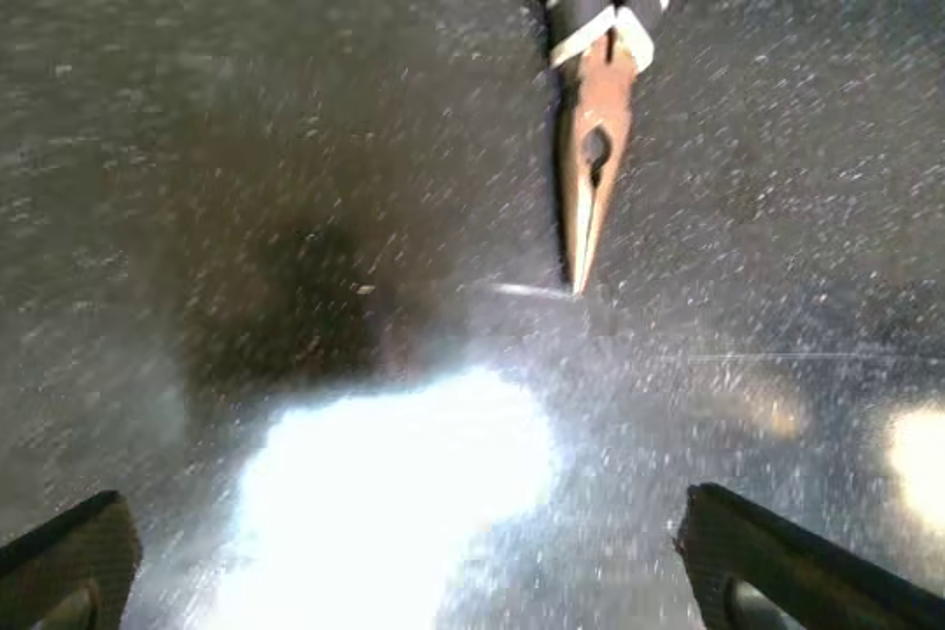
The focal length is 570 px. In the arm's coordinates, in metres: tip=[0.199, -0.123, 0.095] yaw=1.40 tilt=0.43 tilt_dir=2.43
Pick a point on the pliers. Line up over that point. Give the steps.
Pliers: at (601, 28)
Where the gripper would land: (352, 403)
Gap right in the picture ≈ 0.072 m
Gap up in the picture ≈ 0.113 m
Picture right, in the arm's axes = (cos(yaw), sin(yaw)) = (cos(1.40), sin(1.40)) = (0.170, 0.985)
Picture up, in the arm's axes = (-sin(yaw), cos(yaw)) = (-0.985, 0.170)
Move = gap right × picture right + gap up × picture up = 0.072 × (0.170, 0.985) + 0.113 × (-0.985, 0.170) = (-0.099, 0.090) m
Goal = tip + move = (0.199, -0.123) + (-0.099, 0.090) = (0.100, -0.033) m
Distance to move = √((-0.099)² + 0.090²) = 0.134 m
Lined up already (within 0.02 m)? 0.134 ≥ 0.02, so no
